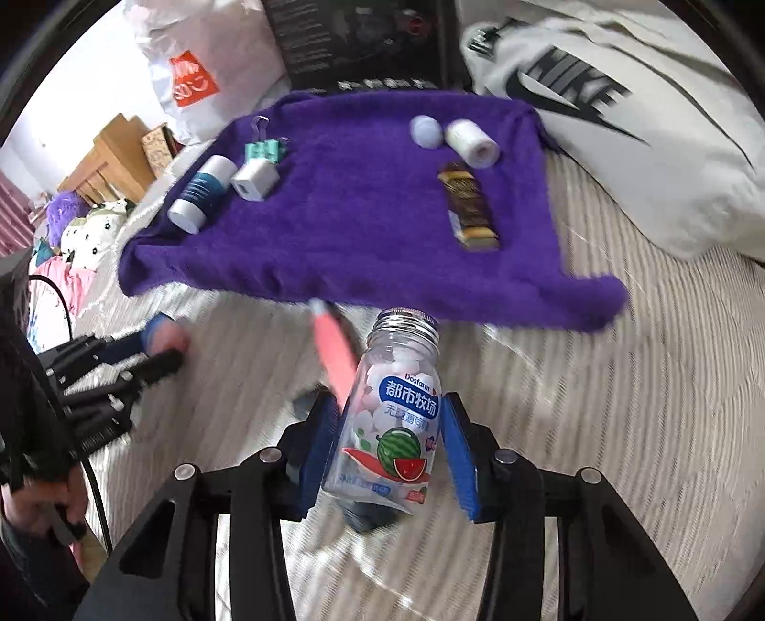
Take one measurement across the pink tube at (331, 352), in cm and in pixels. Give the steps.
Physical size ≈ 1.8 cm
Edge pixels: (319, 357), (351, 346)
Size in pixels = sqrt((351 - 319)^2 + (357 - 346)^2) = 34 px
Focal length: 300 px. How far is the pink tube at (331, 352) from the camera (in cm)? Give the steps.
Distance from the camera = focal length * physical size / size in pixels = 300 * 1.8 / 34 = 15.9 cm
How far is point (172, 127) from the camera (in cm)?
30.5
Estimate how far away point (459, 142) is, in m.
0.185
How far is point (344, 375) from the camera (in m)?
0.143
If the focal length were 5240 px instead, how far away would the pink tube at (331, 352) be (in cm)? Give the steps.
Distance from the camera = focal length * physical size / size in pixels = 5240 * 1.8 / 34 = 277.4 cm
